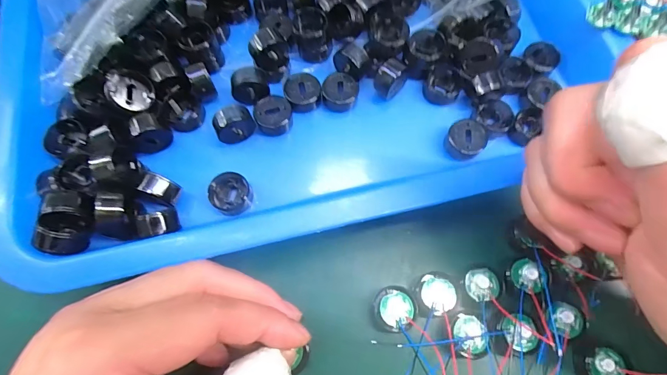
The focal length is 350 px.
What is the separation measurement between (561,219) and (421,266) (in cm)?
7.1

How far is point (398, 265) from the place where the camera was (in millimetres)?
181

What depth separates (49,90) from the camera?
18.4 cm

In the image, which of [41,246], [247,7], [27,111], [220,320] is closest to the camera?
[220,320]

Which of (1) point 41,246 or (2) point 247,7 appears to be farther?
(2) point 247,7

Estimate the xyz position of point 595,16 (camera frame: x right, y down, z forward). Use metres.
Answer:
(0.143, -0.093, 0.191)

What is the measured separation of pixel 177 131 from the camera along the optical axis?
0.194m

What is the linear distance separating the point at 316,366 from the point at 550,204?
126 mm

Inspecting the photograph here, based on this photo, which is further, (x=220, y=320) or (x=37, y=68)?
(x=37, y=68)

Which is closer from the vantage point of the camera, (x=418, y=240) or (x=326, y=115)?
(x=418, y=240)

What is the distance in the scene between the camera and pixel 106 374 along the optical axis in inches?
4.26

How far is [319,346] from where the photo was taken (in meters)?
0.172

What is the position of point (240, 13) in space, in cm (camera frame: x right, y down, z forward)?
(-6.1, -11.3, 22.7)

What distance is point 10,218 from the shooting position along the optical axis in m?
0.155

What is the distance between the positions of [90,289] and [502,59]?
0.229 metres

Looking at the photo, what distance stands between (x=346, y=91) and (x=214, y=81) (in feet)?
0.269

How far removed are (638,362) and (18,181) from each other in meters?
0.294

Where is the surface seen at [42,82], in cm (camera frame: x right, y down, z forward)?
(-15.3, -5.5, 18.4)

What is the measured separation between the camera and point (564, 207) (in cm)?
12.9

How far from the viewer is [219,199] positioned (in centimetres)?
18.3

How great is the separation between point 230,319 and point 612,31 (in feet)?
0.792

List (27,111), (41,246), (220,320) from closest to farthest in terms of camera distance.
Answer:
(220,320) < (41,246) < (27,111)

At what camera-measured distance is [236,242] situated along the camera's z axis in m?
0.156
